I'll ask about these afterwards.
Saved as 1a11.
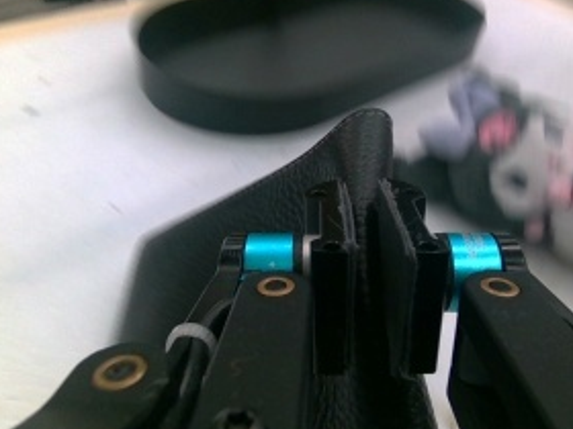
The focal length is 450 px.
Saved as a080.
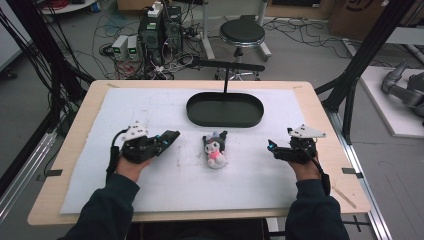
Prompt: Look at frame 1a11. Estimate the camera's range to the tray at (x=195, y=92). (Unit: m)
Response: 0.248 metres

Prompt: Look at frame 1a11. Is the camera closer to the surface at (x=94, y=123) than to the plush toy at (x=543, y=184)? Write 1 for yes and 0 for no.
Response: 0

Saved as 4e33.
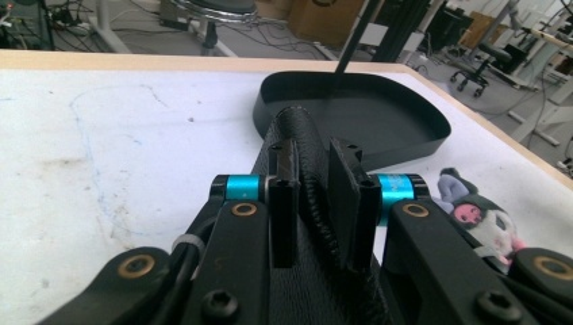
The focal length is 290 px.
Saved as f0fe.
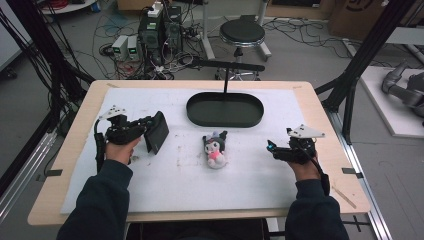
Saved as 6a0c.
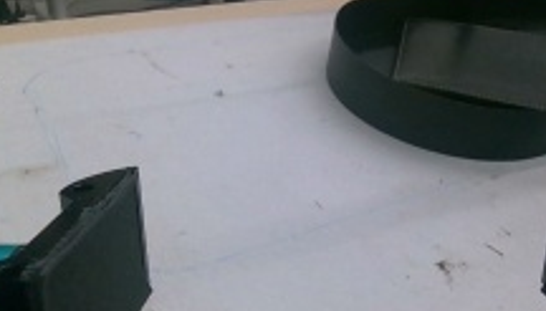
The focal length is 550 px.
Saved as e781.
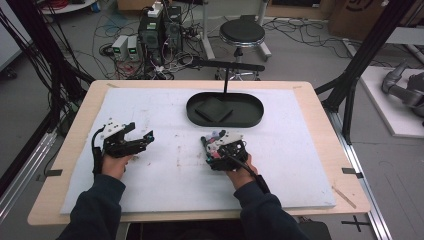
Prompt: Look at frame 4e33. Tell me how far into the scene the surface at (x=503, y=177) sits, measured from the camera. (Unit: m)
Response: 0.412 metres

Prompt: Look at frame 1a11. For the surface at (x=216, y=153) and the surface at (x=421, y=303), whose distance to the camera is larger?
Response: the surface at (x=216, y=153)

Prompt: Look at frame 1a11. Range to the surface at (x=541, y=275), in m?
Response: 0.206 metres

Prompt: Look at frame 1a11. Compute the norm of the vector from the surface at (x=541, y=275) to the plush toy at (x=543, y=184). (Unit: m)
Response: 0.046 metres

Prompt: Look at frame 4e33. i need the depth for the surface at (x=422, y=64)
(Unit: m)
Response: 3.162 metres

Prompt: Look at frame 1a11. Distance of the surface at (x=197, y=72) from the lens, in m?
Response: 0.314 metres

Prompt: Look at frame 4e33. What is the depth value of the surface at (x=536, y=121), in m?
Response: 2.232 metres

